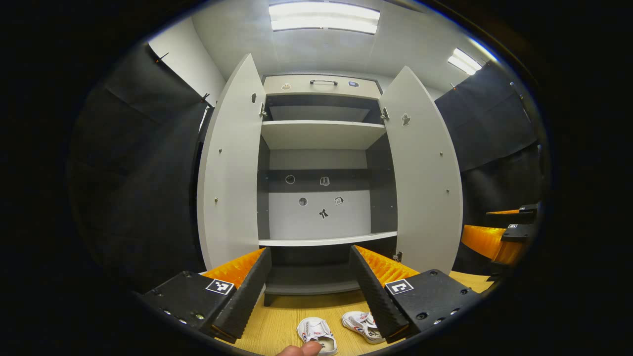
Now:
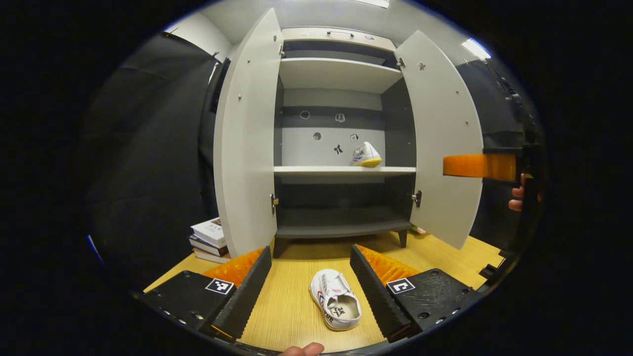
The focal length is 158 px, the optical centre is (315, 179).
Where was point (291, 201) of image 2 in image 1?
[279, 260]
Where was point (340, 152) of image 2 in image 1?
[325, 216]
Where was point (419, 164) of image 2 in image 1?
[400, 227]
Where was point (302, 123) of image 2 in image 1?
[288, 188]
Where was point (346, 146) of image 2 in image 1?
[331, 209]
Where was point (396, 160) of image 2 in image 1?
[380, 220]
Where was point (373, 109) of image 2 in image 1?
[358, 167]
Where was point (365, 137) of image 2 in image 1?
[350, 199]
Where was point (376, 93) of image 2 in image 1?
[361, 149]
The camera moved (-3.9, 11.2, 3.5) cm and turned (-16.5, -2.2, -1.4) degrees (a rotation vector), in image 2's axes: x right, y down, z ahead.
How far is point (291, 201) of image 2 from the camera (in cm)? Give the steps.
Match in image 1: (279, 260)
Lens distortion: too large to triangulate
Estimated depth ≈ 68.9 cm
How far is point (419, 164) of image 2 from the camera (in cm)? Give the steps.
Match in image 1: (400, 227)
Lens distortion: too large to triangulate
Estimated depth ≈ 41.9 cm
